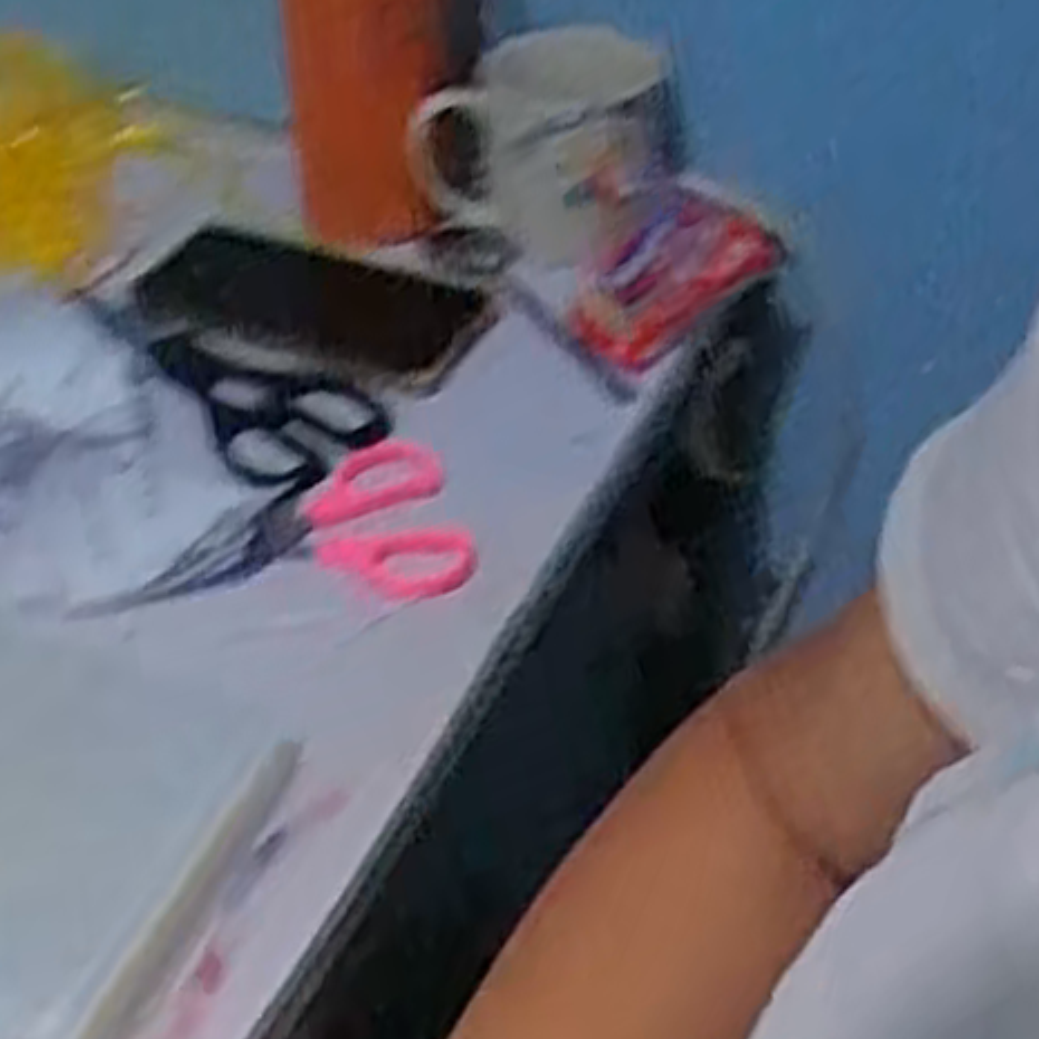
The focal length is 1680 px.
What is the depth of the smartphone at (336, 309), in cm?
80.0
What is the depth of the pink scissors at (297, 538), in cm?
67.9
